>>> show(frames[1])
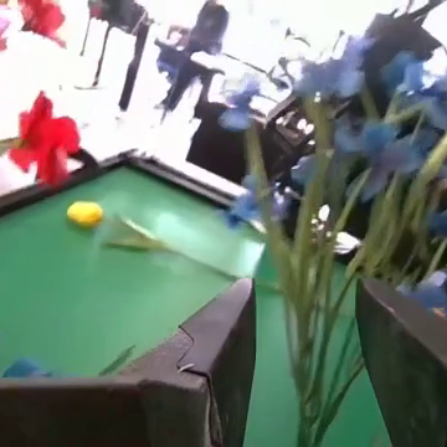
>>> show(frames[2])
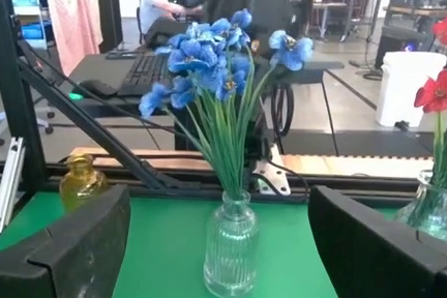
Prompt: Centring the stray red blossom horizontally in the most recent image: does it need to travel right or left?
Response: left

